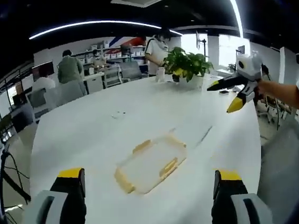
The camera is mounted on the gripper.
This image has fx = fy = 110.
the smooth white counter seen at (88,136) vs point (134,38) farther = Point (134,38)
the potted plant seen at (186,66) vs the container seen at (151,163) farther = The potted plant
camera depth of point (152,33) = 524.1 cm
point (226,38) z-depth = 351.4 cm
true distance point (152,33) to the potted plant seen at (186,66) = 613.2 cm
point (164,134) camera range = 37.4 cm
